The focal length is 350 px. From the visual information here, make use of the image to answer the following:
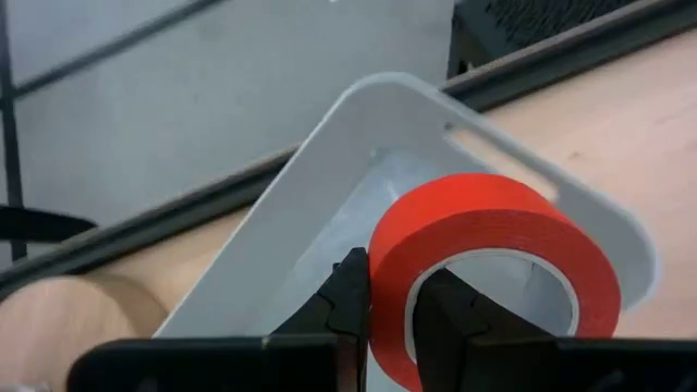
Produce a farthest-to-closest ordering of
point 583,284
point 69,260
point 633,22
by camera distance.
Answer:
point 69,260
point 633,22
point 583,284

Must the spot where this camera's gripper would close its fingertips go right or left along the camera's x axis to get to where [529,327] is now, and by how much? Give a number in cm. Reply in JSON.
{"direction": "right", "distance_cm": 2.1}

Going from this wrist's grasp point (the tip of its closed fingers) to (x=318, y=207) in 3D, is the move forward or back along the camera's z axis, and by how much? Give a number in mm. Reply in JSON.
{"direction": "forward", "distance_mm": 89}

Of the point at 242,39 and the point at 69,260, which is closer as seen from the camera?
the point at 69,260

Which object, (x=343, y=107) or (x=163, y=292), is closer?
(x=343, y=107)

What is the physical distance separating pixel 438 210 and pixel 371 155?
134 mm

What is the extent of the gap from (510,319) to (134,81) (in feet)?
5.517

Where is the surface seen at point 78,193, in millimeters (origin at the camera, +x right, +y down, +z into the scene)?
(-1055, -25, 1351)

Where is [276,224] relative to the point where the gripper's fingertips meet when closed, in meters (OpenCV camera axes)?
(-0.047, -0.007, 0.063)

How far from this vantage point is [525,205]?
75 mm

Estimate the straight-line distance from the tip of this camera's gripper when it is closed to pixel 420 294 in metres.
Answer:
0.027

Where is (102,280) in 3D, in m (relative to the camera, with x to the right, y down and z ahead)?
(-0.161, 0.052, 0.227)

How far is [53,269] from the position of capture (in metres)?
0.237

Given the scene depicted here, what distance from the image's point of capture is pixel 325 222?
0.709ft

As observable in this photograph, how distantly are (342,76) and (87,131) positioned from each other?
1.062 metres

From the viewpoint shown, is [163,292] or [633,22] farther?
[163,292]

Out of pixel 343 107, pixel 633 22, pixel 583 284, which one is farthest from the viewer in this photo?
pixel 633 22

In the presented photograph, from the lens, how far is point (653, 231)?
0.614 ft

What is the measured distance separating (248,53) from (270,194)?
4.293 feet

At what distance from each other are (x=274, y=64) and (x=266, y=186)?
3.815 ft

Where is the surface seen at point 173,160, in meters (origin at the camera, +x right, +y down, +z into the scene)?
(-0.647, -0.143, 1.278)

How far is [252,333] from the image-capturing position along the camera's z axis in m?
0.215

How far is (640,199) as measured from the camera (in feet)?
0.627

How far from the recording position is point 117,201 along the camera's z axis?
51.21 inches

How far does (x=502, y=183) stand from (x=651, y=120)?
0.180 meters

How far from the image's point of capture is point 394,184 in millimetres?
216

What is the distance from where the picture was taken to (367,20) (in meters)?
1.216
